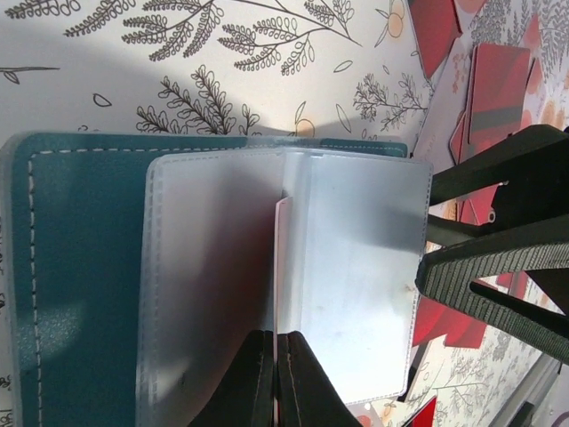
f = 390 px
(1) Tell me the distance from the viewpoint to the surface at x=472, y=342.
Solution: 31.6 cm
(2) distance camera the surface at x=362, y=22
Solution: 14.3 cm
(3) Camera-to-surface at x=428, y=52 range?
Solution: 17.8 cm
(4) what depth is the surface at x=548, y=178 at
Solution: 16.4 cm
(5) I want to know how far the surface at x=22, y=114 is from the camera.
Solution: 7.6 cm
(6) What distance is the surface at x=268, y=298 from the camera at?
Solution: 12.0 cm
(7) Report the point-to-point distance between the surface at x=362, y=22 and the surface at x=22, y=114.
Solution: 11.7 cm
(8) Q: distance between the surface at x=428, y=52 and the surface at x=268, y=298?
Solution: 13.6 cm
